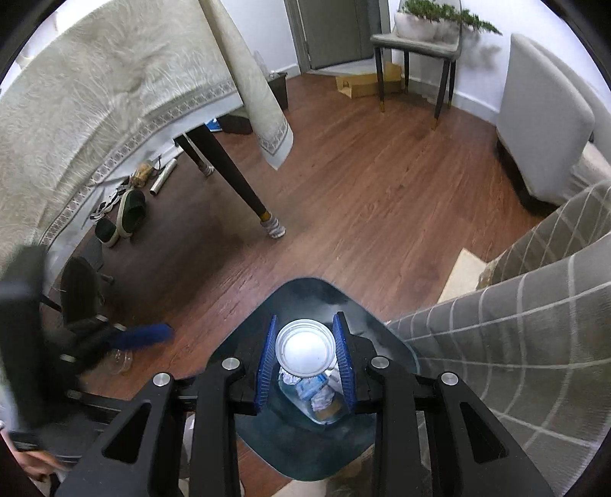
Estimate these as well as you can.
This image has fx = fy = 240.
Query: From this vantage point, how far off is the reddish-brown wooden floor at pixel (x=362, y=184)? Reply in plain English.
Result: The camera sees the reddish-brown wooden floor at pixel (x=362, y=184) at a depth of 30.0 inches.
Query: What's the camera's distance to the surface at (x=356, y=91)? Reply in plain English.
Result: The surface at (x=356, y=91) appears at a camera distance of 44.0 inches.
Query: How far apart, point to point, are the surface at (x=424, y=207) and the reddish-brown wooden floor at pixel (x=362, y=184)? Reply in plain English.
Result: As the crow flies, the surface at (x=424, y=207) to the reddish-brown wooden floor at pixel (x=362, y=184) is 8.9 inches.
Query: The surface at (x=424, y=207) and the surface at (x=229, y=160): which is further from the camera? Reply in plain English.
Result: Looking at the surface at (x=424, y=207) and the surface at (x=229, y=160), the one further back is the surface at (x=424, y=207).
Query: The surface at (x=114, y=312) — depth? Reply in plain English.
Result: In this image, the depth of the surface at (x=114, y=312) is roughly 26.6 inches.
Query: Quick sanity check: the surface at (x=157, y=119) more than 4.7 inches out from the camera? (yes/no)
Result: Yes
